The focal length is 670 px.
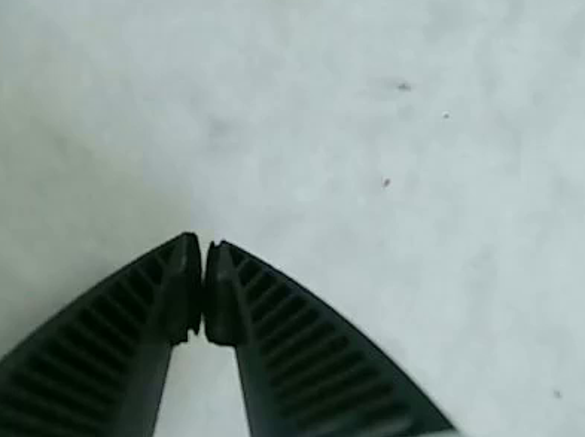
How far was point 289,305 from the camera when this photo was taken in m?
0.110

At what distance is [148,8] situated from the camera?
144 mm

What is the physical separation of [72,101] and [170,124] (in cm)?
2.2

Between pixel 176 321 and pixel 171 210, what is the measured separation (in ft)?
0.099

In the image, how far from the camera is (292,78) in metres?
0.147

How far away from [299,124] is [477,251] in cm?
4.7

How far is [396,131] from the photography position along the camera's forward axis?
14.9cm

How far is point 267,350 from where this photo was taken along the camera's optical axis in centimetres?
10.2

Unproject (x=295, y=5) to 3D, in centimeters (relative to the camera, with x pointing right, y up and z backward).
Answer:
(0.1, 4.8, -14.8)

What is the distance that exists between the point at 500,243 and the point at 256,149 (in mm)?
57

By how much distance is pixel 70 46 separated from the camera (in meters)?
0.142

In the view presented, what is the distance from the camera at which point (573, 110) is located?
0.505ft

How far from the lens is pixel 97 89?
142 millimetres

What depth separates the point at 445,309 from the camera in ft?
0.483

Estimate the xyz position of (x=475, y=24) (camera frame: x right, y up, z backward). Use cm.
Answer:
(4.1, 4.4, -15.3)

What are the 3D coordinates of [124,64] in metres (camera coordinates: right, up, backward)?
(-0.037, 0.034, -0.143)

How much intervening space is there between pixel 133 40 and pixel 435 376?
97mm
